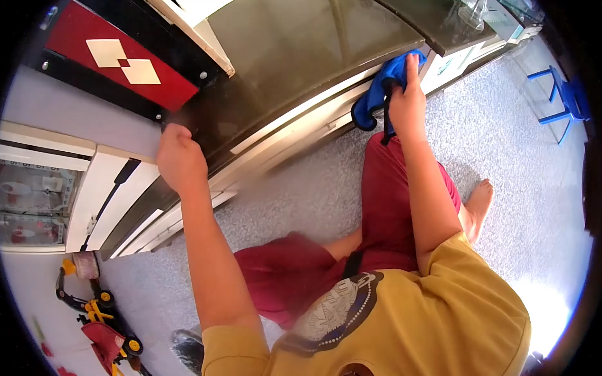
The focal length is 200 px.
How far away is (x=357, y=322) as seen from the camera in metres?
0.198

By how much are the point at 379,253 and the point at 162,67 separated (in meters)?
0.570

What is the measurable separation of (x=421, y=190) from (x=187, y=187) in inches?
14.73

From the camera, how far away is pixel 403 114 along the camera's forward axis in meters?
0.273

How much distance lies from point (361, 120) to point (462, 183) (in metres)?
0.503

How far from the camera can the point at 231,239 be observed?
2.195ft

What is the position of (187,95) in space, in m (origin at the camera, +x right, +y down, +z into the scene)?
(-0.212, -0.175, 0.296)

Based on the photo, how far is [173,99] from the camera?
0.282 metres

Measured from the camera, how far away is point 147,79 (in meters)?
0.213

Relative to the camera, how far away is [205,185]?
0.284m

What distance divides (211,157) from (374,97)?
30.8 cm

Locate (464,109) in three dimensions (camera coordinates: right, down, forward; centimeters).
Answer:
(65.0, -30.8, 53.4)

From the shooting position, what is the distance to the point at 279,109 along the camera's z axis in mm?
287

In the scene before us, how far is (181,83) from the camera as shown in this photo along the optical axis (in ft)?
0.870

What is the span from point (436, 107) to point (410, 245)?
0.516 m

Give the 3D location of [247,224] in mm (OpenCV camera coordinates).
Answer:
(-185, 128, 660)

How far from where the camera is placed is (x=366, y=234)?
49.1 centimetres
